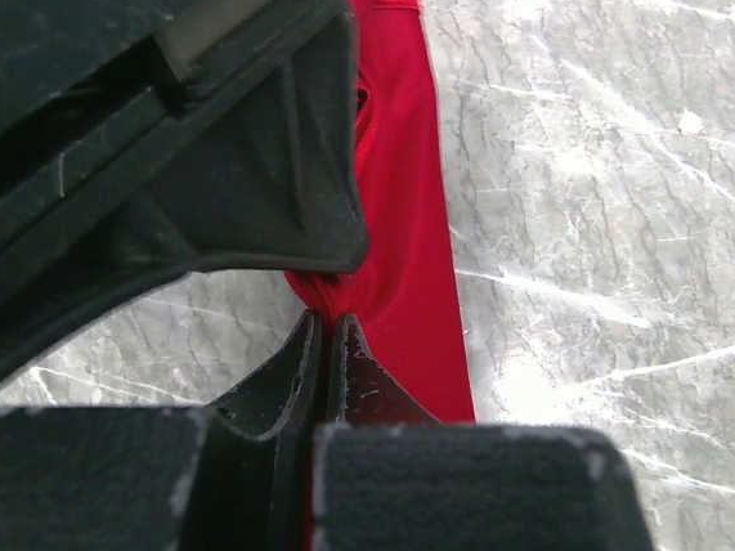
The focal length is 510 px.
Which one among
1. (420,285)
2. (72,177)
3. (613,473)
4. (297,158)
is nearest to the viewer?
(613,473)

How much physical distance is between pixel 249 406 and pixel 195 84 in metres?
0.050

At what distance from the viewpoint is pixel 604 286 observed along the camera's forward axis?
19.5 centimetres

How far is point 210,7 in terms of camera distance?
0.069 metres

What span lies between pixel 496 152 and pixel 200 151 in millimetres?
138

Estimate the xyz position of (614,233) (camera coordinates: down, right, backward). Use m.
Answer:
(-0.016, 0.096, -0.197)

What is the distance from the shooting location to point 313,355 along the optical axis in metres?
0.108

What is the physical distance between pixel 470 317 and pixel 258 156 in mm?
117

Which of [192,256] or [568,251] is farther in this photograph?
[568,251]

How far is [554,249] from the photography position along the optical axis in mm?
196

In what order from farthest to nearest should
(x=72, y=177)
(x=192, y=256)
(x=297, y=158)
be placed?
(x=297, y=158) > (x=192, y=256) > (x=72, y=177)

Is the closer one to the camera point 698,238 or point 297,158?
point 297,158

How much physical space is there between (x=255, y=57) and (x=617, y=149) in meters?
0.167

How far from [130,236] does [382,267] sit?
10.4cm

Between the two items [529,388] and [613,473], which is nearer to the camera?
[613,473]

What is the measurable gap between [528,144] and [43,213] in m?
0.179

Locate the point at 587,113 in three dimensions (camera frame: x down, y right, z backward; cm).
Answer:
(-6.4, 8.7, -20.0)

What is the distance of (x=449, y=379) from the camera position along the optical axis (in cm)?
17.9

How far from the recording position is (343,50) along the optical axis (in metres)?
0.108

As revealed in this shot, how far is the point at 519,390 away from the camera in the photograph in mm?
193

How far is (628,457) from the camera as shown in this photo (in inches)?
7.51

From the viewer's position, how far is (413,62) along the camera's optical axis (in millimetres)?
186

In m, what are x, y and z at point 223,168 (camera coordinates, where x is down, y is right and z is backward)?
(-0.021, -0.028, -0.098)
